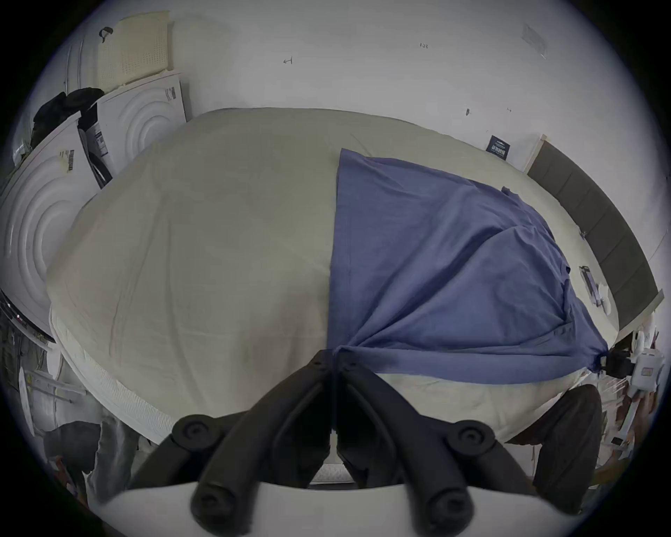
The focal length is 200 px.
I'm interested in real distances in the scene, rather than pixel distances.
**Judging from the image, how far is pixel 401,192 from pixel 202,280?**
About 0.302 meters

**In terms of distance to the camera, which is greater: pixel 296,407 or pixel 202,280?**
Pixel 202,280

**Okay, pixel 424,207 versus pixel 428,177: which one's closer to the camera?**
Pixel 424,207

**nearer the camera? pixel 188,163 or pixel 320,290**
Pixel 320,290

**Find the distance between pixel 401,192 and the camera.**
About 0.290 meters

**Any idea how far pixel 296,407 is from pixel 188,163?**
About 0.518 meters

